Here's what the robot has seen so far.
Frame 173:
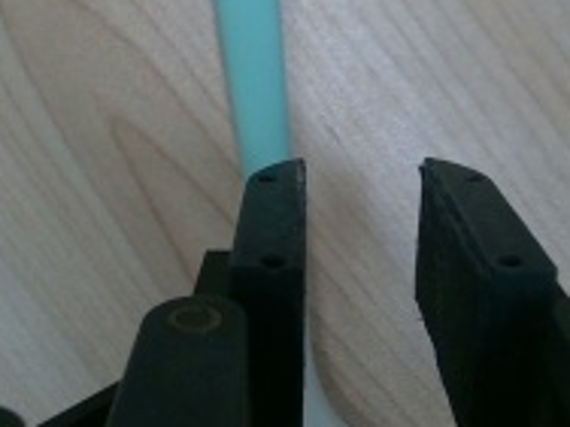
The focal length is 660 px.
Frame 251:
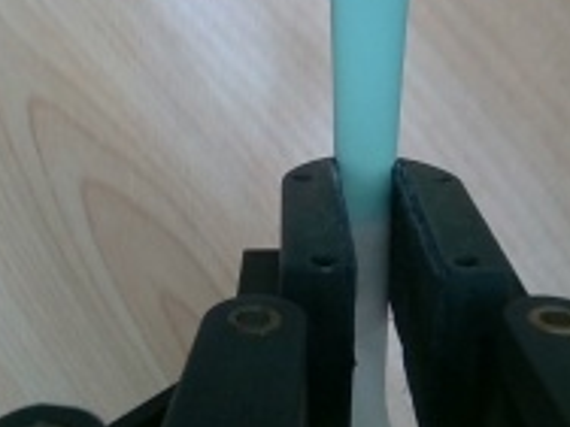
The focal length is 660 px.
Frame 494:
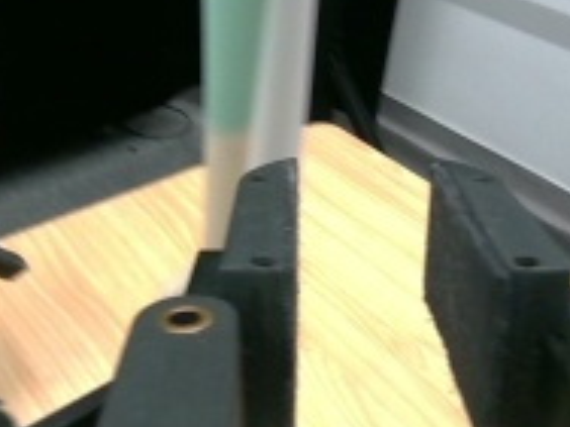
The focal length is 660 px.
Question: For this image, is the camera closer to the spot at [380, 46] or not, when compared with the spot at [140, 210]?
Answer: no

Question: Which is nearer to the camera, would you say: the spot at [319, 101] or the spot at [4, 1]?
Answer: the spot at [4, 1]

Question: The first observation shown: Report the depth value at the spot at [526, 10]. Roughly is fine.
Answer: 135 millimetres

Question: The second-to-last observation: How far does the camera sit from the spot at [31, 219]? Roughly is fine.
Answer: 190 millimetres

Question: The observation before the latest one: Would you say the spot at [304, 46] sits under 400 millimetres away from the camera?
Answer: yes

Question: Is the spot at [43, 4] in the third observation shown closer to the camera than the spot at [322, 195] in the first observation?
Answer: no

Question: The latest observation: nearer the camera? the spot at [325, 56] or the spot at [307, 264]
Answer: the spot at [307, 264]

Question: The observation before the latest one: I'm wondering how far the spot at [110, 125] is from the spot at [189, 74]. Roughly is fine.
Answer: 28 millimetres

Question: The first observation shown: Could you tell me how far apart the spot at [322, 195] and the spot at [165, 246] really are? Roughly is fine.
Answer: 34 millimetres

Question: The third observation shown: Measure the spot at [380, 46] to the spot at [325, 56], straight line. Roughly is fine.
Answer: 137 millimetres

